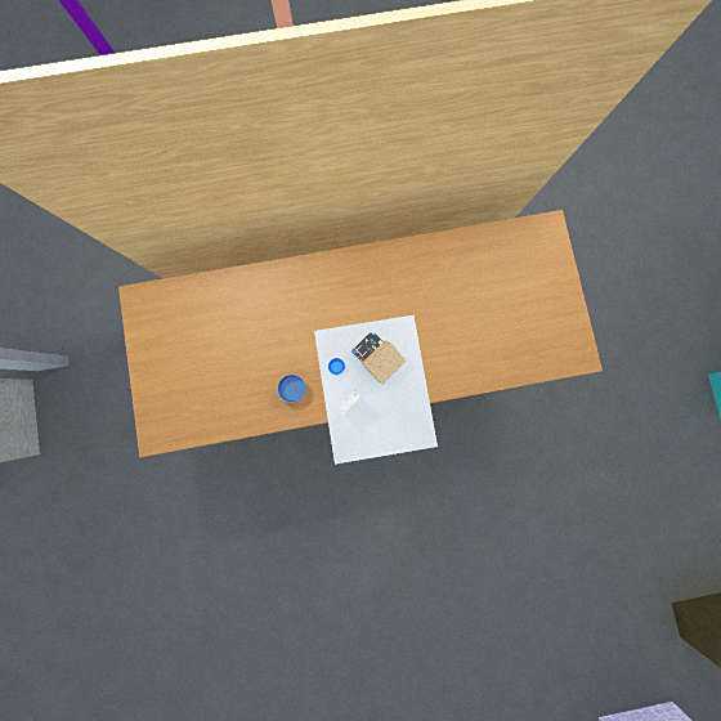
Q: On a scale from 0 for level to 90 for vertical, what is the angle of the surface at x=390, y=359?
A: 28 degrees
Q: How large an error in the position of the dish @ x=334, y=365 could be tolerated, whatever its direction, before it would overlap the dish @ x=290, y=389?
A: 3.2 in
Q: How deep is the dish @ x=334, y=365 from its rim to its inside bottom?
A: 0.5 in
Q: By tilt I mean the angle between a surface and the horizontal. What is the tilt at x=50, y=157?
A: 90 degrees
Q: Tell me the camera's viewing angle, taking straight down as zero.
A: 5 degrees
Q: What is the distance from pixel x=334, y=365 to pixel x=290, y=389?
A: 6.1 in
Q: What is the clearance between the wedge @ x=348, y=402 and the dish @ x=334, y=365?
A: 2.7 in
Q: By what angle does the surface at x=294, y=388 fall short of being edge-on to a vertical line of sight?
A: 90 degrees
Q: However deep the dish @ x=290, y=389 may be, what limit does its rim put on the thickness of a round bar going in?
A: 3.2 in
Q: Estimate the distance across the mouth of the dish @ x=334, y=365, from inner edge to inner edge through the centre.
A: 2.0 in
